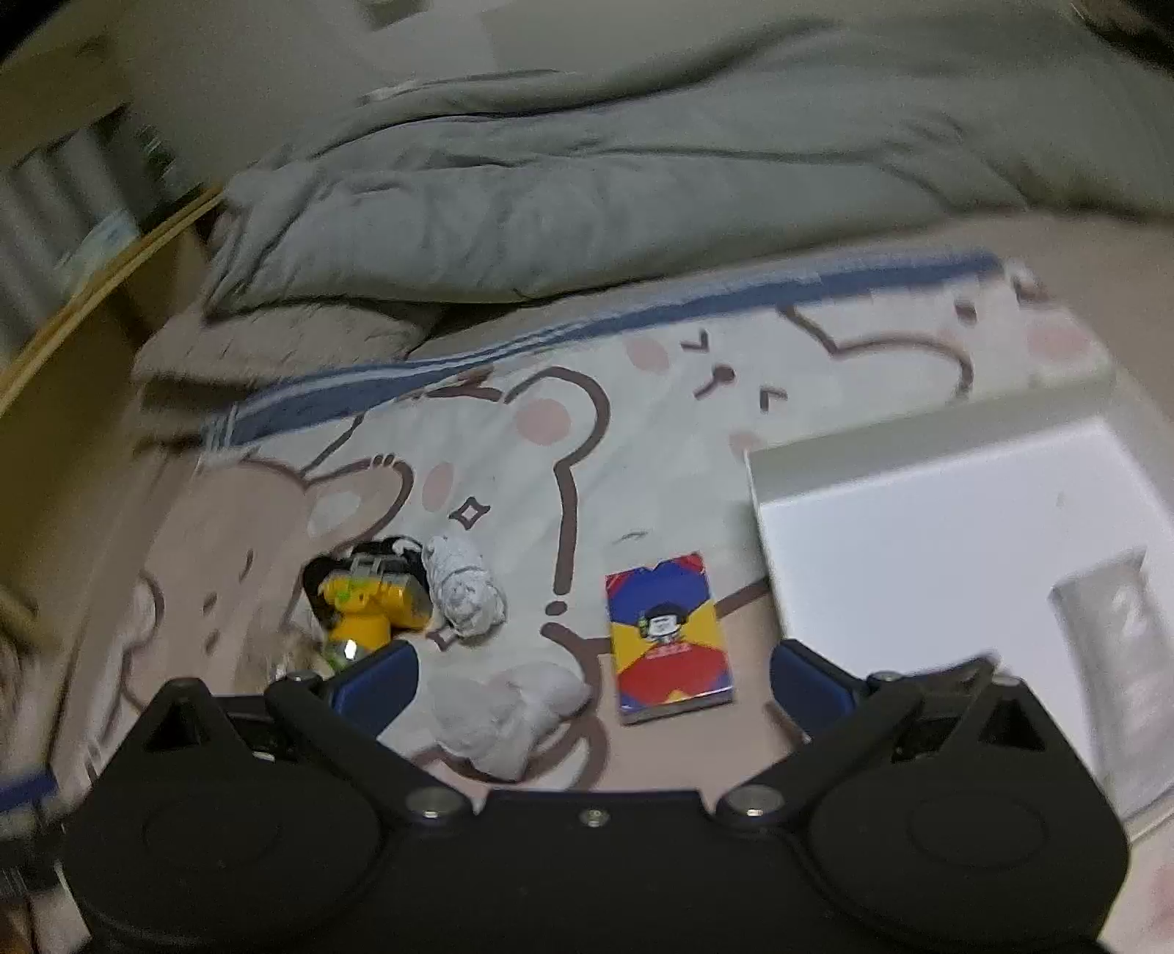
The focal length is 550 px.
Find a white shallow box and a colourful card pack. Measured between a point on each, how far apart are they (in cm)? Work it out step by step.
White shallow box: at (919, 541), depth ~ 29.1 cm
Colourful card pack: at (666, 634), depth ~ 29.1 cm
Offset in the image plane ~ 16.4 cm
Depth offset = 29.1 - 29.1 = 0.0 cm
Distance = sqrt(offset in the image plane**2 + depth offset**2) = sqrt(16.4**2 + 0.0**2) = 16.4 cm
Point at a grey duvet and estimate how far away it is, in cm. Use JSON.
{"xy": [519, 187], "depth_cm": 59.5}
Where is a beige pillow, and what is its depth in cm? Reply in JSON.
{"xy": [279, 343], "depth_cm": 55.5}
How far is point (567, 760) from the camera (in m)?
0.273
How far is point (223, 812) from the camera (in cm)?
4.5
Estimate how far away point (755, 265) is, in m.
0.566
